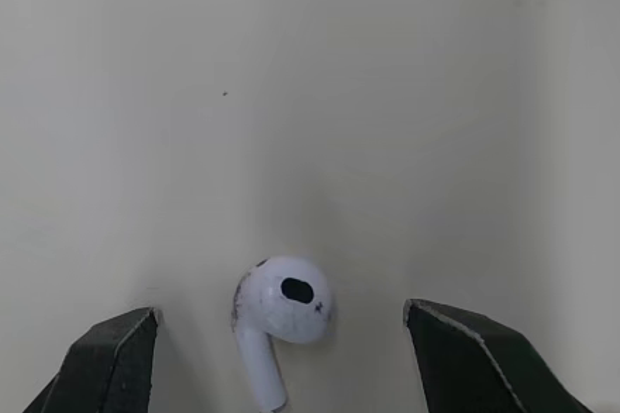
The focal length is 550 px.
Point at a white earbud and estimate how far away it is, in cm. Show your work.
Location: (278, 312)
Endpoints: (246, 372), (308, 261)
Span in pixels = √((308 − 246)² + (372 − 261)²) = 127 px
Actual span ≈ 2.3 cm
Depth = focal length × actual span ÷ span in pixels = 550 × 2.3 ÷ 127 = 10.0 cm
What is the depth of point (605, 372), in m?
0.11
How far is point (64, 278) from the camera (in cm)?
9.9
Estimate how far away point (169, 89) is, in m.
0.09
